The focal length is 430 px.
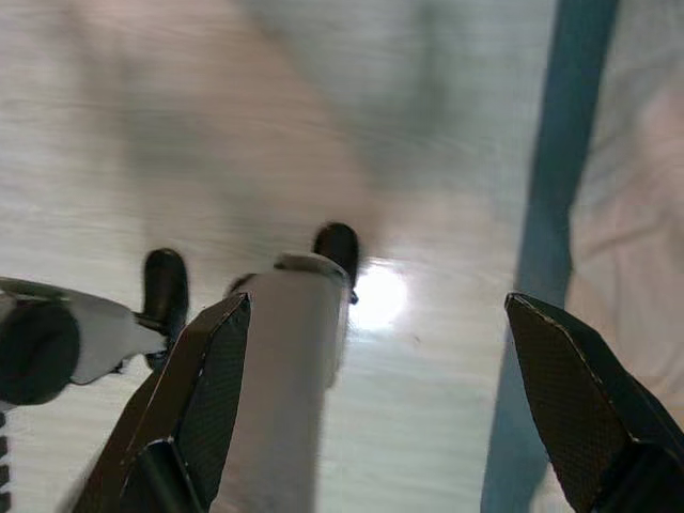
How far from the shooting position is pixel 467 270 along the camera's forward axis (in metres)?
0.61

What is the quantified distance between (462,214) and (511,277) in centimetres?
10.9

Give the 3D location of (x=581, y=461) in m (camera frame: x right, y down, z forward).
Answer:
(0.043, 0.037, 0.077)

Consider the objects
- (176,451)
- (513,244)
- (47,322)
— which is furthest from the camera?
(513,244)

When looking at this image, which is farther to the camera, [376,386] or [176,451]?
[376,386]

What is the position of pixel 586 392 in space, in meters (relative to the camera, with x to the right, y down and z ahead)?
(0.043, 0.025, 0.077)

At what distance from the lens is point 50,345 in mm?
361

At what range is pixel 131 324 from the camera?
0.49m

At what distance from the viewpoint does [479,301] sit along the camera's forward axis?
0.61m

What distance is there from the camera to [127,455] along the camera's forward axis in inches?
2.51

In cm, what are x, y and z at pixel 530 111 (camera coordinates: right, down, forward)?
(24.6, -18.2, 56.1)

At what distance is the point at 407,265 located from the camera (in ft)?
2.03

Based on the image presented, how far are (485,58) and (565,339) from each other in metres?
0.57

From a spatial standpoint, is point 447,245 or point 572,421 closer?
point 572,421

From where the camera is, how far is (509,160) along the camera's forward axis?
57.7 cm

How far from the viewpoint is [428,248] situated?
613 millimetres

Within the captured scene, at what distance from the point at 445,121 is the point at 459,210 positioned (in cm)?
12.1

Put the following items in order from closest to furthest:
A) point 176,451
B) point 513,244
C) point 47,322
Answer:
point 176,451 < point 47,322 < point 513,244

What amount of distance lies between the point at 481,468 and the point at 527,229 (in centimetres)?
35.8

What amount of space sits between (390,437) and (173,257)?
0.42 metres

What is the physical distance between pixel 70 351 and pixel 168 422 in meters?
0.38

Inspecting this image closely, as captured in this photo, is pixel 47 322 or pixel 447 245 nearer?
pixel 47 322

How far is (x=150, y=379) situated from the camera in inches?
3.00
